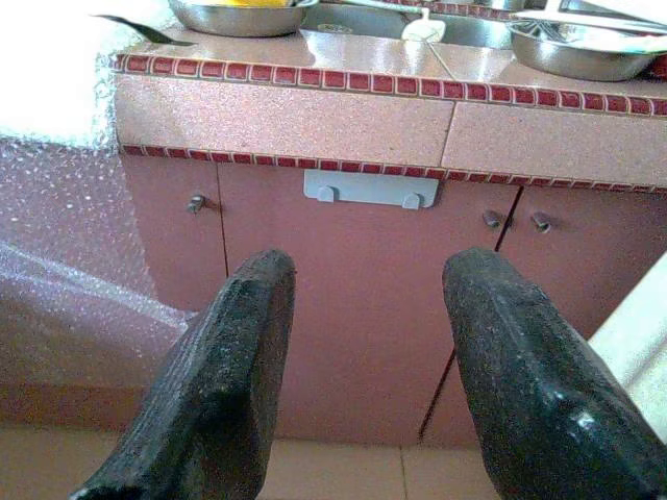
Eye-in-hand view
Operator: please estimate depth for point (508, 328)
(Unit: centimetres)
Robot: 6.7
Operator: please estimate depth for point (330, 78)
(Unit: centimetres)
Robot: 32.9
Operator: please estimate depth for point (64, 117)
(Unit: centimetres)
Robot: 31.7
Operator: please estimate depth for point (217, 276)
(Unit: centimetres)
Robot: 53.0
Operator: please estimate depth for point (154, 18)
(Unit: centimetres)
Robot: 39.2
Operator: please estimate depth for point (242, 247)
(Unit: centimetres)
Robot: 49.8
